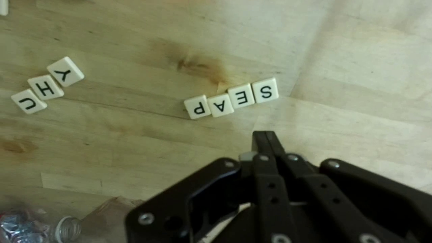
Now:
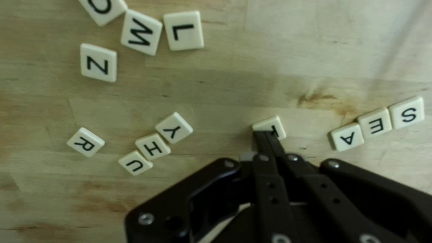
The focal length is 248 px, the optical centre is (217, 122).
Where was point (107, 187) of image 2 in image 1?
[2, 124]
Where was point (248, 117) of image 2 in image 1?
[135, 73]
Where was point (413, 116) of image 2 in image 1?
[269, 93]
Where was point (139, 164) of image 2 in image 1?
[32, 103]
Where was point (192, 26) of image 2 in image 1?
out of view
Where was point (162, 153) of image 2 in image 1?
[54, 94]
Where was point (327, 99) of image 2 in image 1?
[201, 67]
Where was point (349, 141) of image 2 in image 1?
[221, 109]
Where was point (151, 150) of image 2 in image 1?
[43, 90]
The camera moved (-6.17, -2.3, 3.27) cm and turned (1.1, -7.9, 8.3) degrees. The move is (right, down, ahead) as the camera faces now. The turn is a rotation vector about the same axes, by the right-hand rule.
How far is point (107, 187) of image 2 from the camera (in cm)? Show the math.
Same point in image 1: (2, 124)
Lens distortion: small
Corrected for the turn = (2, 124) rotated by (-1.1, 7.9, -8.3) degrees = (58, 154)
Disparity in x = 58 − 107 = -49 px
Pixels from centre = 58 − 217 = -159 px
Depth = (focal length × move right − pixels from centre × move ahead) / disparity = (248 × (-6.17) − (-159) × 3.27) / (-49) = (-1530.16 − (-519.93)) / (-49) = -1010.23 / (-49) = 20.6 cm
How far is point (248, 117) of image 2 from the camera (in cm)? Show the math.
Same point in image 1: (135, 73)
Lens distortion: small
Corrected for the turn = (135, 73) rotated by (-1.1, 7.9, -8.3) degrees = (166, 89)
Disparity in x = 166 − 248 = -82 px
Pixels from centre = 166 − 217 = -51 px
Depth = (focal length × move right − pixels from centre × move ahead) / disparity = (248 × (-6.17) − (-51) × 3.27) / (-82) = (-1530.16 − (-166.77)) / (-82) = -1363.39 / (-82) = 16.6 cm
